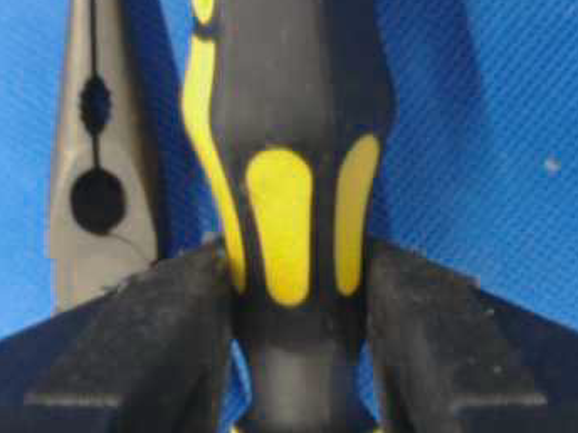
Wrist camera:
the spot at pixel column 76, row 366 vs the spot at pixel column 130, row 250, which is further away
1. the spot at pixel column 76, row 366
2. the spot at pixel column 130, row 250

2. the spot at pixel column 130, row 250

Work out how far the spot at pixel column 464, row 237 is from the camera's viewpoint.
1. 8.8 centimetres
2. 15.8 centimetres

2. 15.8 centimetres

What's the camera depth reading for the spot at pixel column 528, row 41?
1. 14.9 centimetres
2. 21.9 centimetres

1. 14.9 centimetres

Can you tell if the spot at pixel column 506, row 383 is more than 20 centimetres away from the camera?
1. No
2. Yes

1. No

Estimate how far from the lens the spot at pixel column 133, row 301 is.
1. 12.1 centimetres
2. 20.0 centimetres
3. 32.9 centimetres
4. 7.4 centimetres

1. 12.1 centimetres

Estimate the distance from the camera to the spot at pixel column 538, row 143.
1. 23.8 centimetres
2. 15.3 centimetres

2. 15.3 centimetres

